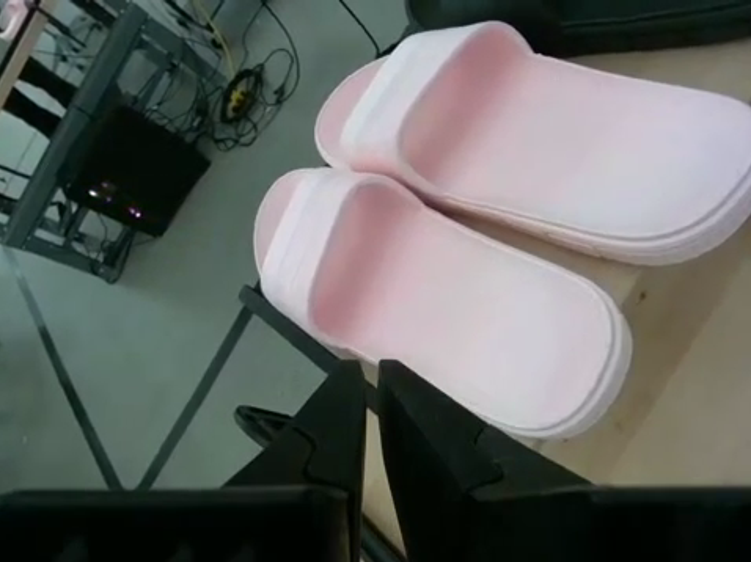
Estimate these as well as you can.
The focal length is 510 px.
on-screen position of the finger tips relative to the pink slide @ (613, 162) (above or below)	Below.
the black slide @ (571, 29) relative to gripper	Right by 4.7 inches / up by 3.6 inches / forward by 7.7 inches.
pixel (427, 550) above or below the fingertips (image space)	Below.
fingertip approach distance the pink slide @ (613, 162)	5.1 inches.
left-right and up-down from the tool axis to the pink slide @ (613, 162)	Right by 4.7 inches / up by 1.2 inches.
